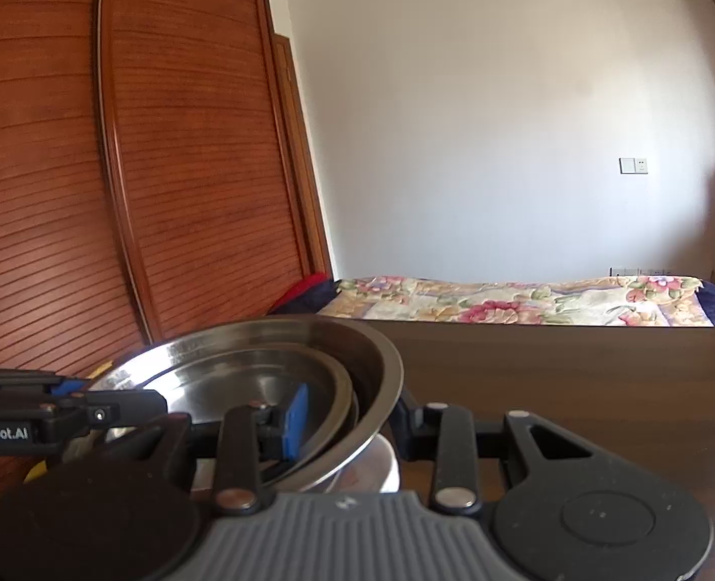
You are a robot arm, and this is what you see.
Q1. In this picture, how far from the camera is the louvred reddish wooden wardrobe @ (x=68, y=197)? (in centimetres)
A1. 67.9 centimetres

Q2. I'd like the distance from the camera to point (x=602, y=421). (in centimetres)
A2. 23.0 centimetres

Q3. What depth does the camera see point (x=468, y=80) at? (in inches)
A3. 70.5 inches

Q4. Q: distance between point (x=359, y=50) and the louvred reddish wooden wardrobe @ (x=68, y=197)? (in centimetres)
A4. 197.9 centimetres

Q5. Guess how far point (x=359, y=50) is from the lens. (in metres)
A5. 2.007 metres

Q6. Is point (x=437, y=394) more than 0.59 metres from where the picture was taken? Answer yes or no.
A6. no

